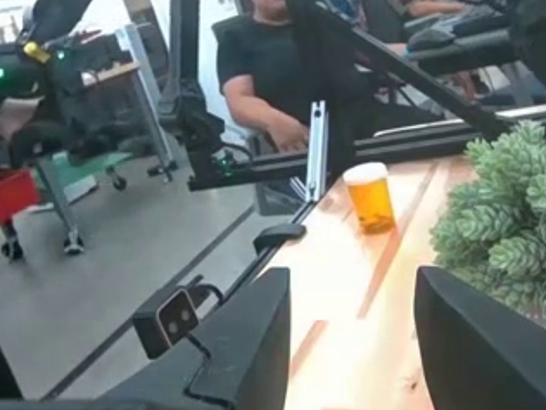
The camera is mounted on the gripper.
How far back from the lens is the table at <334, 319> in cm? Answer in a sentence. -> I'd estimate 47.0cm.
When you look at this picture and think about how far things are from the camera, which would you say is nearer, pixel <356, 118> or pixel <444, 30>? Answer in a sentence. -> That's pixel <356, 118>.
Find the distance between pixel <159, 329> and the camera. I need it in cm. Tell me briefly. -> Approximately 45.5cm.
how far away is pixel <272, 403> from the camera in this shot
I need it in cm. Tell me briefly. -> 8.2cm or so.
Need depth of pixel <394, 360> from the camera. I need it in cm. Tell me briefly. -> About 39.6cm.
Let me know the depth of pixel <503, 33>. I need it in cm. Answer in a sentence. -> Its depth is about 119.1cm.
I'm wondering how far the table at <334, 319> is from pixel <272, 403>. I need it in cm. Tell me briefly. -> ~39.7cm
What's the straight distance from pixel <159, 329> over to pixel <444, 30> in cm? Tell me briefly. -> About 108.3cm apart.
